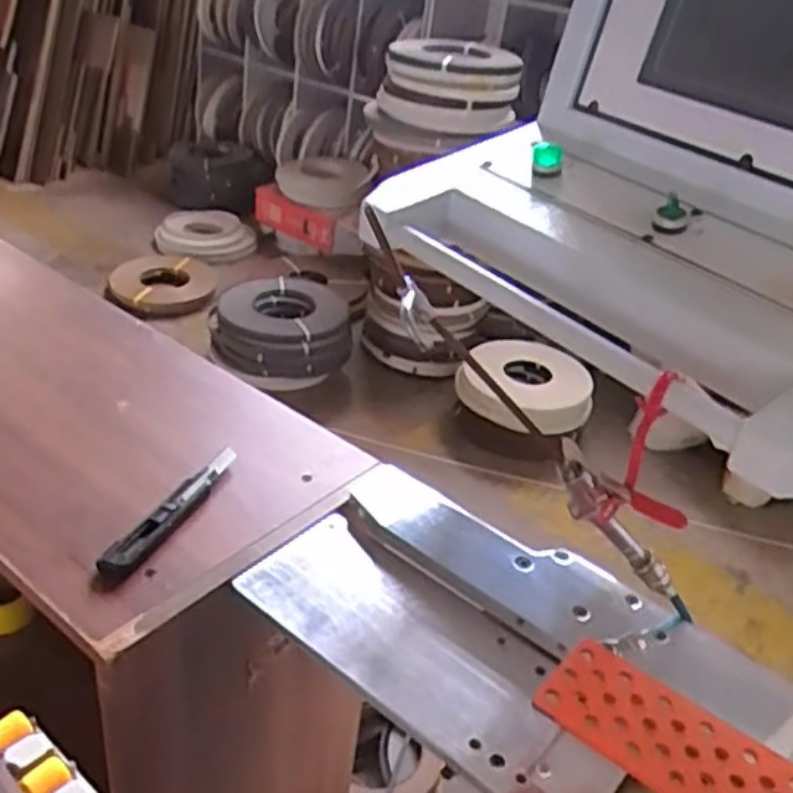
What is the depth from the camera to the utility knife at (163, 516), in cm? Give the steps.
Opposite edges: (98, 581), (235, 453)
Actual span across the view ≈ 17.8 cm
Span in pixels = √((235 − 98)² + (581 − 453)²) = 187 px
Focal length ≈ 830 px
Depth = focal length × actual span ÷ span in pixels = 830 × 17.8 ÷ 187 = 79.0 cm
